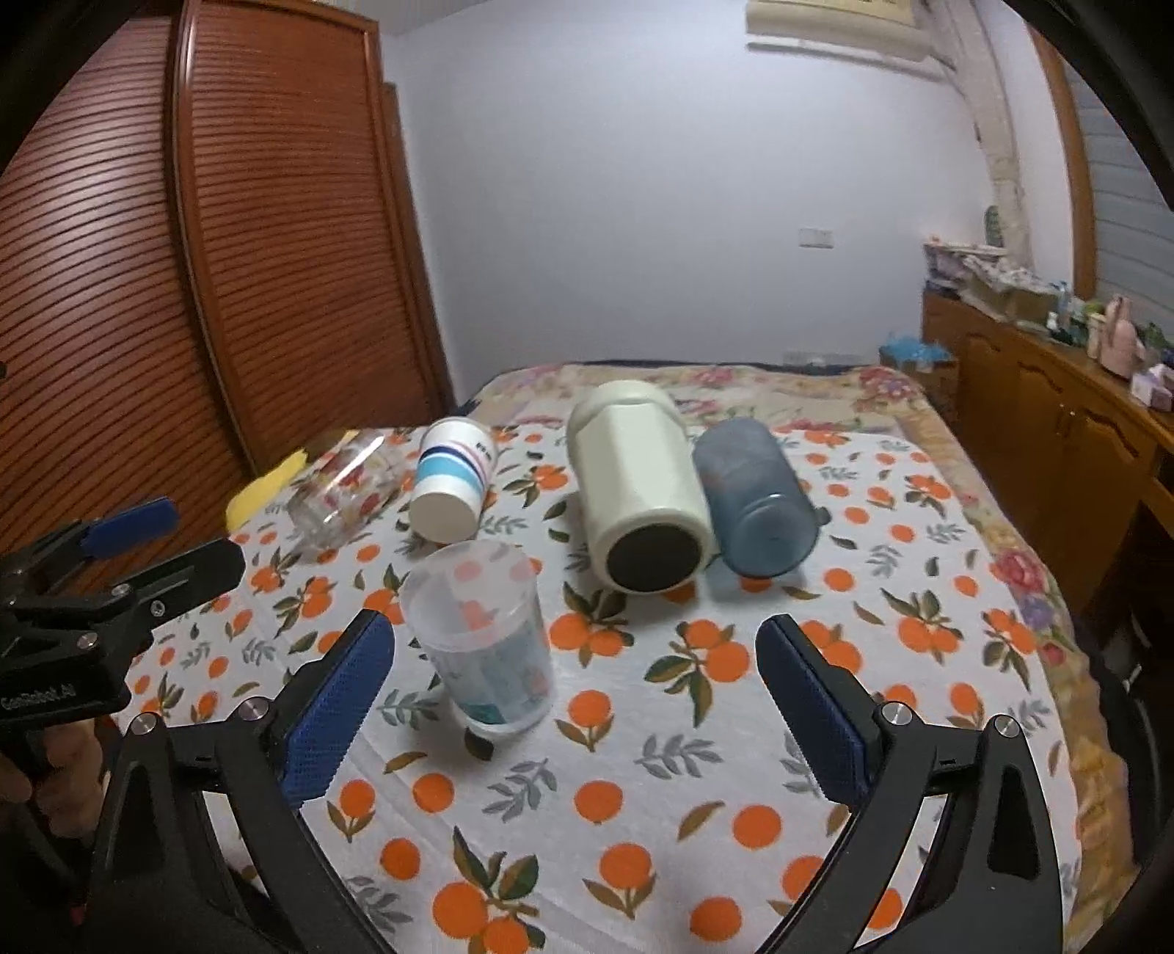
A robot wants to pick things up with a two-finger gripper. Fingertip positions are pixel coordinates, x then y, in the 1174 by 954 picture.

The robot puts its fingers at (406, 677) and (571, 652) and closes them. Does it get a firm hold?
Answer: Yes

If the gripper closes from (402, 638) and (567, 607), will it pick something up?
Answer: Yes

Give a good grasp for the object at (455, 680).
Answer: [[402, 661], [564, 599]]

